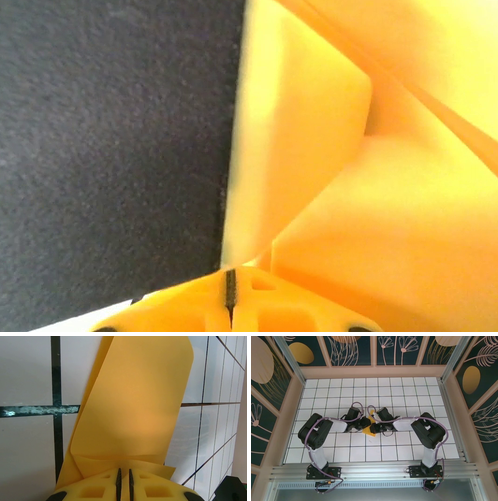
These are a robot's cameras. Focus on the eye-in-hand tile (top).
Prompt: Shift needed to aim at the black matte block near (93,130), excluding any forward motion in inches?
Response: 0.6 in to the left, 2.2 in up

